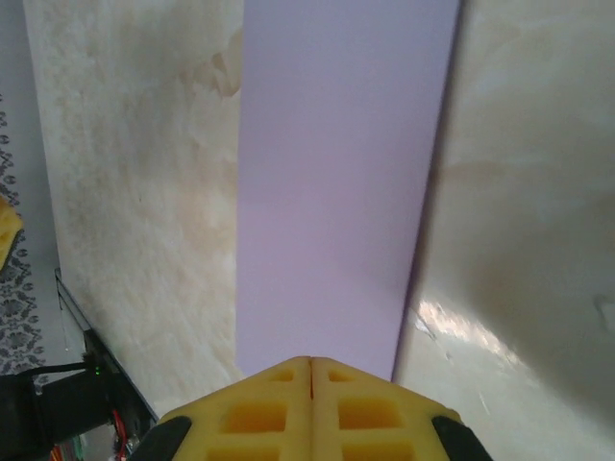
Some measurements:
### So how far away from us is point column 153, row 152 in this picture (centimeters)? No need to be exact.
25 centimeters

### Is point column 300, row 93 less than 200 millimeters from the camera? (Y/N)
Y

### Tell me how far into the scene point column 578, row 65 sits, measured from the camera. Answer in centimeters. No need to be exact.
8 centimeters

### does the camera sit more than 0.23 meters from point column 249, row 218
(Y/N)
N

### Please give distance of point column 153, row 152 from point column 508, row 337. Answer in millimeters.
231 millimeters

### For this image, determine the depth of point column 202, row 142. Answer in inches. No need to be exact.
8 inches

